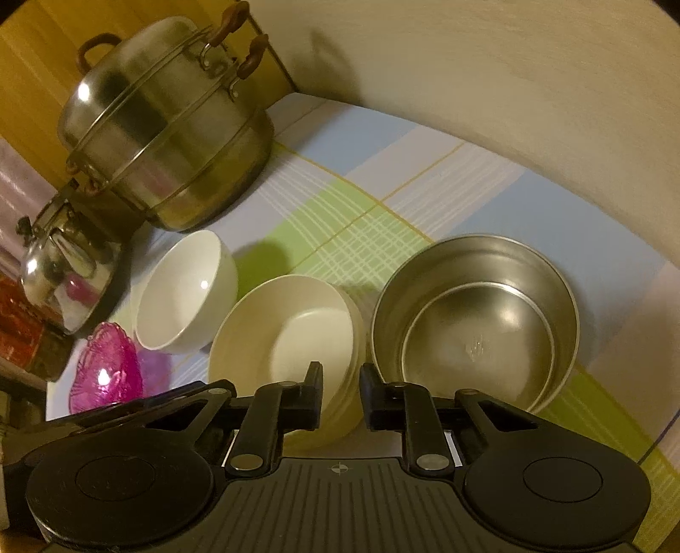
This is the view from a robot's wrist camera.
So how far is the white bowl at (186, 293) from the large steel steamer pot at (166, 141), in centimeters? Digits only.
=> 18.3
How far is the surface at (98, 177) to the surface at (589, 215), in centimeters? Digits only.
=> 54.6
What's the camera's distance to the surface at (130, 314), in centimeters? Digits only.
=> 41.6
